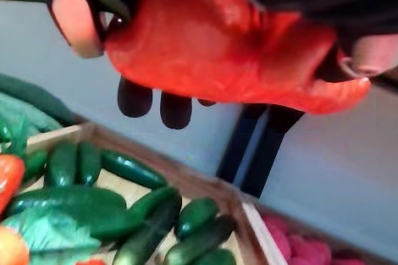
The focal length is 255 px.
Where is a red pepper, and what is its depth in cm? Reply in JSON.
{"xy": [218, 50], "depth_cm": 9.5}
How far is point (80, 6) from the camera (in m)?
0.09
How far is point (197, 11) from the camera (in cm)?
9.0
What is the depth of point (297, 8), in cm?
6.4
